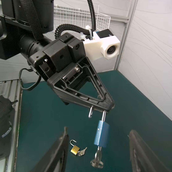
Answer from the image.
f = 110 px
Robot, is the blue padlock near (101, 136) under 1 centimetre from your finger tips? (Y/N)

N

